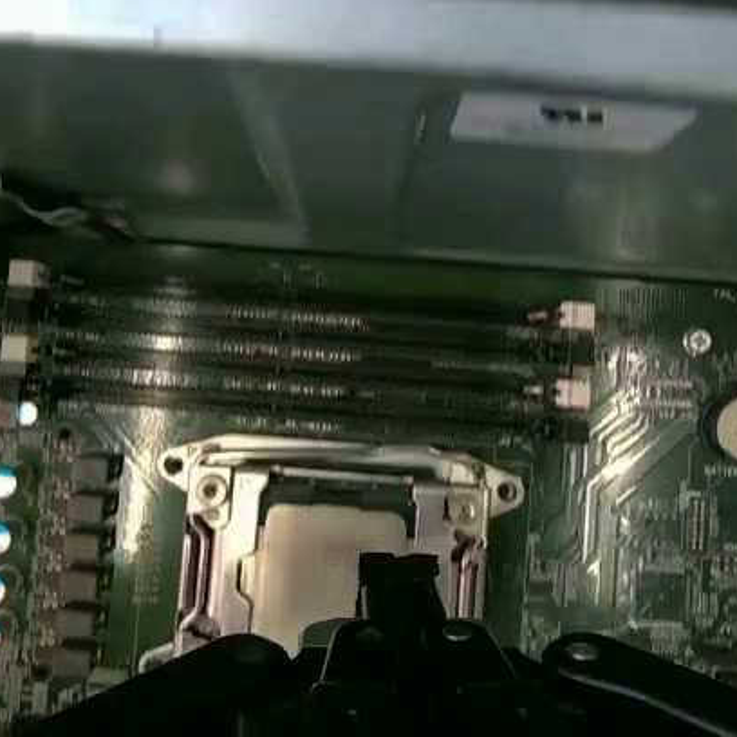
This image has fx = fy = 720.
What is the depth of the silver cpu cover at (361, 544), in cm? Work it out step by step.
Real span ≈ 8.2 cm
Edges: (185, 544), (486, 544)
Span in the image = 486 - 185 = 301 px
Distance from the camera = focal length · real span / span in the image = 720 · 8.2 / 301 = 19.6 cm
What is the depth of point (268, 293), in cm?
20.4
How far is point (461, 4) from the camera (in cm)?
5.9
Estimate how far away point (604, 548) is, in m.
0.20
